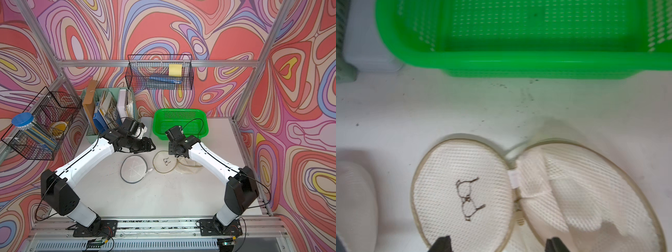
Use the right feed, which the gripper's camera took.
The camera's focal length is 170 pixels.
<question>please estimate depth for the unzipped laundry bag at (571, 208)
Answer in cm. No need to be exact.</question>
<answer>24 cm</answer>
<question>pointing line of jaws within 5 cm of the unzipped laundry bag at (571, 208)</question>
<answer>no</answer>
